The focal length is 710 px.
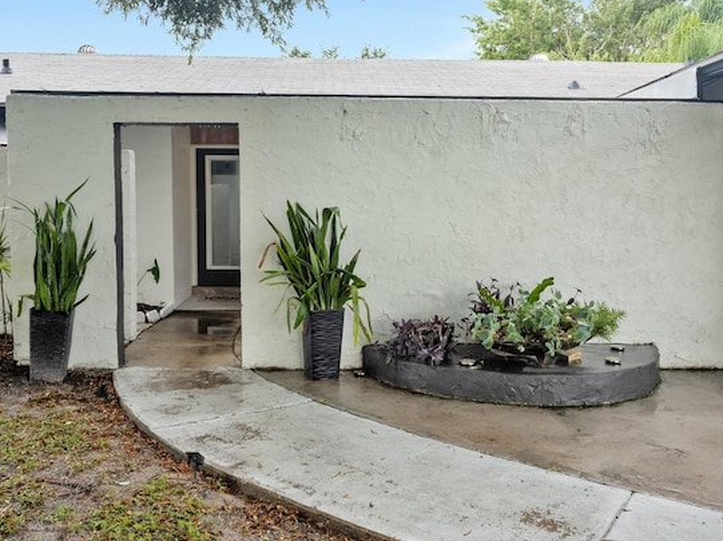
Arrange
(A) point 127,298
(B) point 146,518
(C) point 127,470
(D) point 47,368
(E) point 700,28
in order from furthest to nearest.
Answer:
(E) point 700,28 > (A) point 127,298 > (D) point 47,368 > (C) point 127,470 > (B) point 146,518

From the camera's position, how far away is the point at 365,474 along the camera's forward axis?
3402 mm

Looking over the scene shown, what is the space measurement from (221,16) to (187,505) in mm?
4841

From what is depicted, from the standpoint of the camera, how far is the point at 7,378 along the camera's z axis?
17.4 ft

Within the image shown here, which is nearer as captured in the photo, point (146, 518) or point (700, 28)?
point (146, 518)

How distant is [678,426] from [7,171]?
555cm

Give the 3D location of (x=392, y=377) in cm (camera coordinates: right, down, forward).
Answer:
(22, 78, 514)

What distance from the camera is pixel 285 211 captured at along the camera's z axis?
5.55 metres

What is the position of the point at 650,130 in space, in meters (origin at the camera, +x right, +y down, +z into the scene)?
(2.26, -1.10, 5.61)

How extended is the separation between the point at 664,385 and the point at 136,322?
5025 millimetres

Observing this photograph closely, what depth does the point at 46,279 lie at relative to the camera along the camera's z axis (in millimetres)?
5176

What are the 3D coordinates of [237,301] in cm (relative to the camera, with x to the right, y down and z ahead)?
(-168, 42, 951)

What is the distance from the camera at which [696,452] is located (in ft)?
12.5

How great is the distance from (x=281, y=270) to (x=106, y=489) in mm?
2476

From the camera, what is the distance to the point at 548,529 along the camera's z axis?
9.31ft

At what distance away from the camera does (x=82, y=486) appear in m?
3.34

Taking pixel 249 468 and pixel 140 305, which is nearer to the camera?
pixel 249 468

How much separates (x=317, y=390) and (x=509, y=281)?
1.81m

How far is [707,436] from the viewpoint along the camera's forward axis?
13.4 ft

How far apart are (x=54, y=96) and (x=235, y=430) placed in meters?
3.14

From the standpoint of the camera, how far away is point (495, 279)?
5.62 meters

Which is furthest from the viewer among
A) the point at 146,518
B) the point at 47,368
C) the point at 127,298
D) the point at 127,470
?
the point at 127,298

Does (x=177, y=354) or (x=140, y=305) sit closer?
(x=177, y=354)
